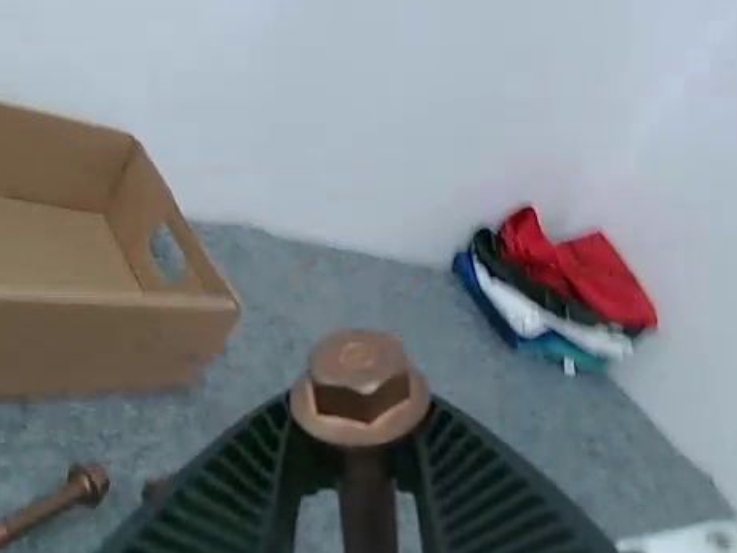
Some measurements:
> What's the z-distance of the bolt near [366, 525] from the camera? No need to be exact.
It's roughly 13 centimeters from the lens.
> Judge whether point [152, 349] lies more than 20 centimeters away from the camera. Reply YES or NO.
YES.
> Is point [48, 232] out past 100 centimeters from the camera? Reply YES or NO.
NO.
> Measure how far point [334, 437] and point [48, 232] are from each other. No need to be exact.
Roughly 42 centimeters in a straight line.
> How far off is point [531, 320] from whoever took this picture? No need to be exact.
Estimated at 71 centimeters.
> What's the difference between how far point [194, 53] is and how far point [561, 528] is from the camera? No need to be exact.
44 centimeters.
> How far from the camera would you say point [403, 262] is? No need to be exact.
About 76 centimeters.
